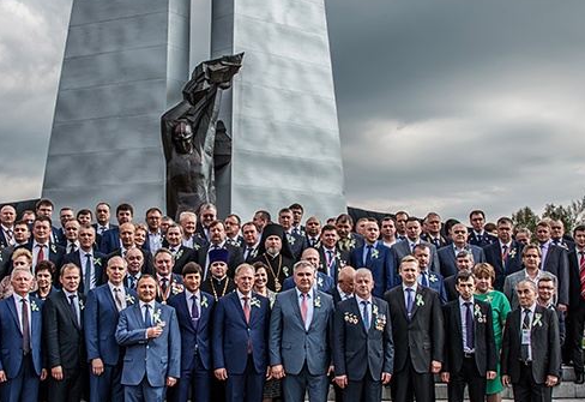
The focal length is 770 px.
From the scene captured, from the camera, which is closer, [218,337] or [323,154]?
[218,337]

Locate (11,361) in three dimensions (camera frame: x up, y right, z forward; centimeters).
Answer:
(-124, -216, 577)

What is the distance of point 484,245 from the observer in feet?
28.7

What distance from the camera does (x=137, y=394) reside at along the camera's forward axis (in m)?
5.85

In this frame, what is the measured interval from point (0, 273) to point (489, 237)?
5313mm

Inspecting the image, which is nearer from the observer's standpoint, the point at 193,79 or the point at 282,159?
the point at 193,79

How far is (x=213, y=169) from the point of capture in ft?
41.9

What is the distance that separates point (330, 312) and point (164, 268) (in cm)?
140

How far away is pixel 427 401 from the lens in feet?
20.6

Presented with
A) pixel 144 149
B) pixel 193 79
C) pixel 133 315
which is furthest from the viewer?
pixel 144 149

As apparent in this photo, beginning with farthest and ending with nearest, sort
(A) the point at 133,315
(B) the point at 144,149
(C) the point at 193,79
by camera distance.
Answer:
(B) the point at 144,149, (C) the point at 193,79, (A) the point at 133,315

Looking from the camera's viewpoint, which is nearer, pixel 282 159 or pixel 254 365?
pixel 254 365

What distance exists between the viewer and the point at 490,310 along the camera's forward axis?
6.62 m

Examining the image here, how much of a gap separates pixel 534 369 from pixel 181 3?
36.0ft

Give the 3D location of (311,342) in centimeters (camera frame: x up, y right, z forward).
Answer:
(-113, 14, 618)

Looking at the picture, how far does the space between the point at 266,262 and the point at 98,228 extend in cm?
250

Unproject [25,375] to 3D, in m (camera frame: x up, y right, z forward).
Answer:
(-1.36, -2.08, 5.87)

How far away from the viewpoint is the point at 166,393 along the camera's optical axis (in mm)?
6374

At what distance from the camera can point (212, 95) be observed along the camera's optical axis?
12.2m

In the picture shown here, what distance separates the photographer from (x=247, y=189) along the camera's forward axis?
1454cm

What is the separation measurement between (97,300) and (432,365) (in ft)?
8.98

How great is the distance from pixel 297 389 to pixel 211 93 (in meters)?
7.01

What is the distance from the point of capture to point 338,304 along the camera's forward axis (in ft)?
20.7
